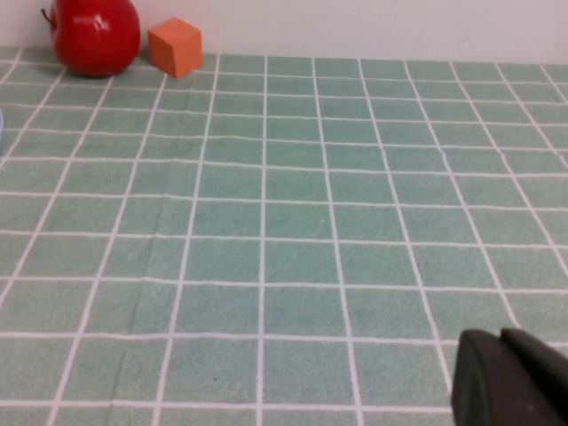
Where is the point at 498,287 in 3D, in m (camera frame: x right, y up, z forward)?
(0.139, -0.043, 0.340)

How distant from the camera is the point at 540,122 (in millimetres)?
500

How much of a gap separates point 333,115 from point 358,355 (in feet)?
0.862

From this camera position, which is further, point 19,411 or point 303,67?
point 303,67

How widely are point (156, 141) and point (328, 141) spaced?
144 mm

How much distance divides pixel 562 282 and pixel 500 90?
0.261 m

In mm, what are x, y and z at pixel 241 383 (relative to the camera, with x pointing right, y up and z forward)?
(-18, -84, 276)

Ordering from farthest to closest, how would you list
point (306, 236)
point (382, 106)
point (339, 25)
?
point (339, 25), point (382, 106), point (306, 236)

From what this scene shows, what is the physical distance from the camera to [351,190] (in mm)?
407

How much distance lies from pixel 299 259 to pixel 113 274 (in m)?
0.116

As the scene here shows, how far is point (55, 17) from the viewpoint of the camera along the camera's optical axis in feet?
1.585

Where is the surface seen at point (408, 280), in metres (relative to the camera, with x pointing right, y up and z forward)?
(0.083, -0.039, 0.339)

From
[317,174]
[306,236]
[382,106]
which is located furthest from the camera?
[382,106]

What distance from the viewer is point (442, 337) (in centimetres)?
30.8

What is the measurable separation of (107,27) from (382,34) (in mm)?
277

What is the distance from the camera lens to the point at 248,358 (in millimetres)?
287

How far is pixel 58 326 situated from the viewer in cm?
29.5

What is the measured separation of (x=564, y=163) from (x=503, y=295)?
0.177m

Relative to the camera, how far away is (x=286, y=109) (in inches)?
19.62

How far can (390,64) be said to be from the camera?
1.902ft

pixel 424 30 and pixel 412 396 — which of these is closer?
pixel 412 396

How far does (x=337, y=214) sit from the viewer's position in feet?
1.262

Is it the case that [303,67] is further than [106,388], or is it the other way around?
[303,67]
